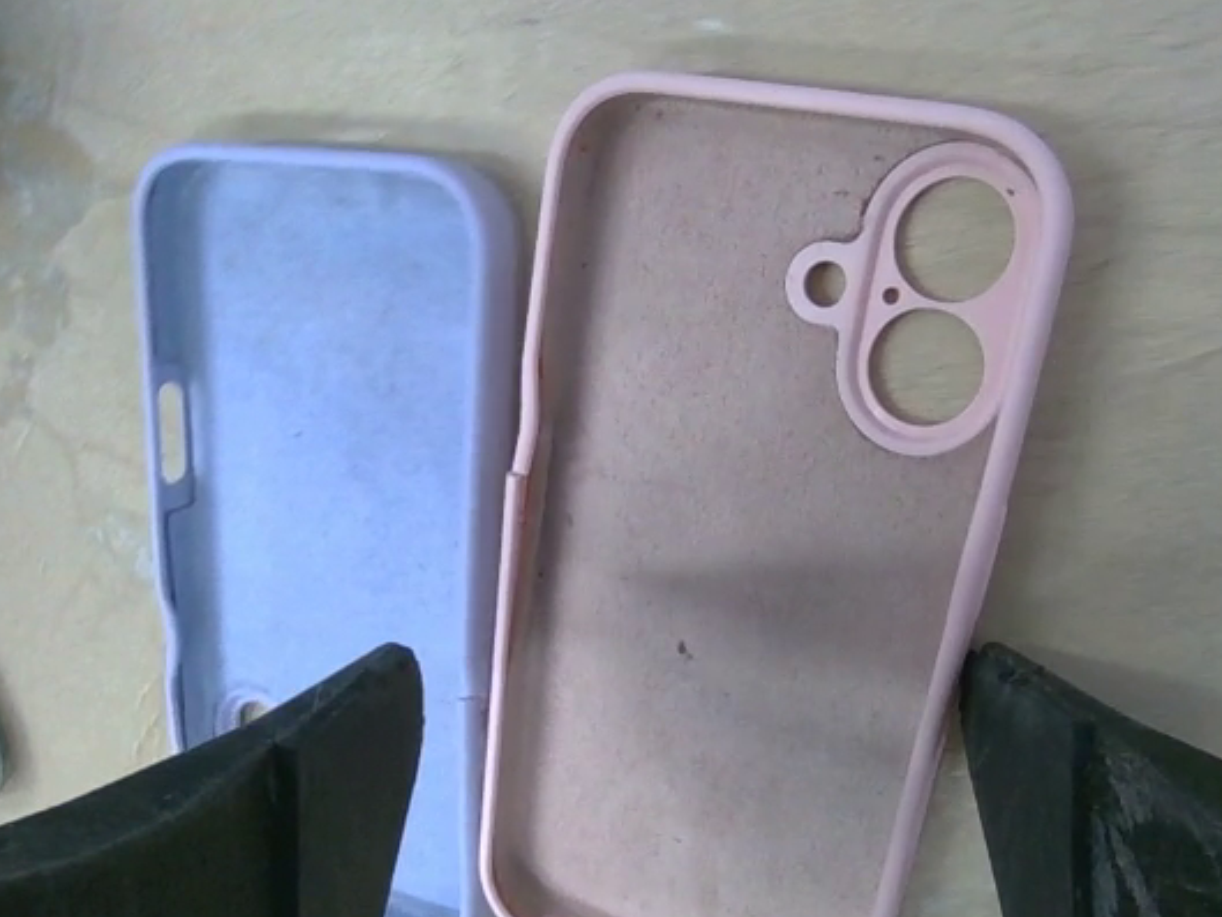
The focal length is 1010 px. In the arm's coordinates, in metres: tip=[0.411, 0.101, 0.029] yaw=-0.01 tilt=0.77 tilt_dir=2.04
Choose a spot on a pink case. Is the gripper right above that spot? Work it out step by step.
Pink case: at (747, 534)
Spot straight below the gripper: (740, 629)
Gap right in the image: about 0.001 m
Gap up in the image: about 0.016 m
Image right, in the arm's axes = (cos(yaw), sin(yaw)) = (cos(-0.01), sin(-0.01)) = (1.000, -0.010)
Image up, in the arm's axes = (-sin(yaw), cos(yaw)) = (0.010, 1.000)
Move = gap right * image right + gap up * image up = 0.001 * (1.000, -0.010) + 0.016 * (0.010, 1.000) = (0.001, 0.016) m
Target = tip + move = (0.411, 0.101) + (0.001, 0.016) = (0.412, 0.117) m
Distance to move = sqrt(0.001^2 + 0.016^2) = 0.016 m
Lined up (within 0.02 m)? 0.016 < 0.02, so yes
